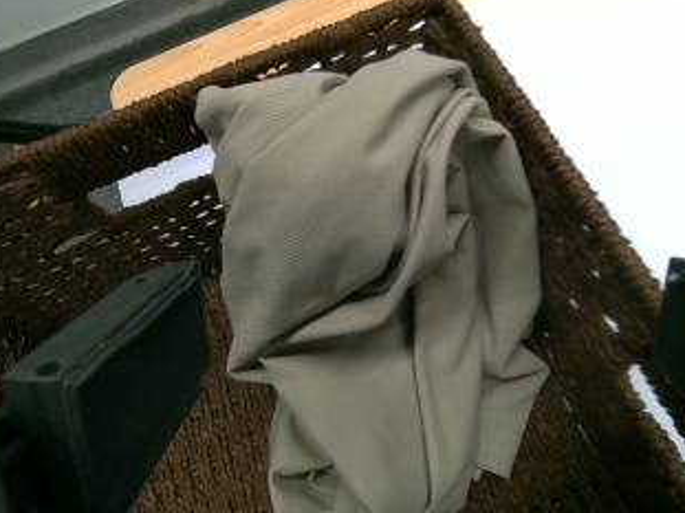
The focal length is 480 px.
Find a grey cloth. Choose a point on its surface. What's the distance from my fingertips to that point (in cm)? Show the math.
Where the fingertips would meet: at (422, 280), depth ≈ 11.4 cm
Grey cloth: at (382, 276), depth ≈ 16.0 cm
Forward = object depth - fingertip depth = 16.0 - 11.4 = 4.6 cm
Right of the fingertips ≈ -0.9 cm
Down from the fingertips ≈ 0.2 cm
Distance = √(forward² + right² + down²) = √(4.6² + (-0.9)² + 0.2²) = 4.7 cm
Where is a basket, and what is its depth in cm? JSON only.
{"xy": [23, 252], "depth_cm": 20.9}
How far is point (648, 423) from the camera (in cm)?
16.0
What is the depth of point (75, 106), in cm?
116.6
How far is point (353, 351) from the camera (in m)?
0.18
